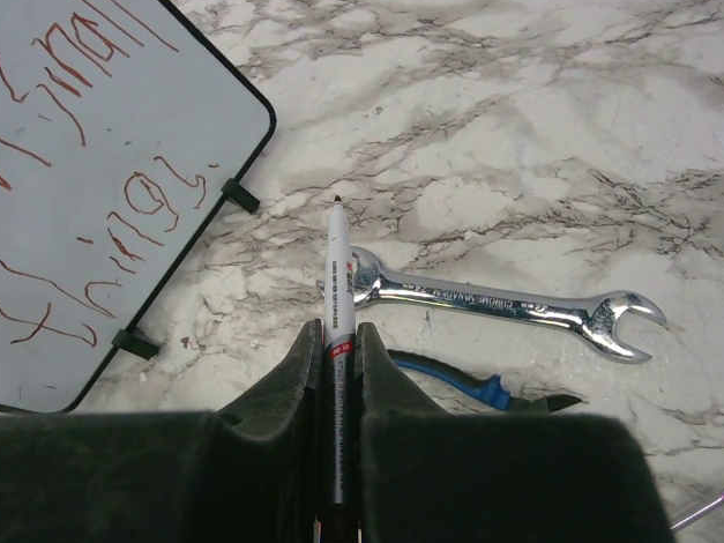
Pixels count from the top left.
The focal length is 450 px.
Which is further into the scene, the white marker near (337,305) or the spot at (559,230)?
=> spot at (559,230)
What's the camera's distance to the spot at (681,188)? (Unit: inches) Leave out the unit.
=> 11.4
Please compute the straight-line distance between the spot at (566,409) and the white marker near (337,305). (Unit: inches) Leave out the unit.
=> 7.6
What's the z-distance of the steel wrench near (500,303) from the camera? (Unit: inches) Leave out the unit.
=> 11.8
What distance separates the spot at (566,409) from the camera? (Unit: inches) Leave out the unit.
=> 10.6
Tell me the distance from the camera to the spot at (442,231). (Unit: inches) Leave out the unit.
=> 12.9
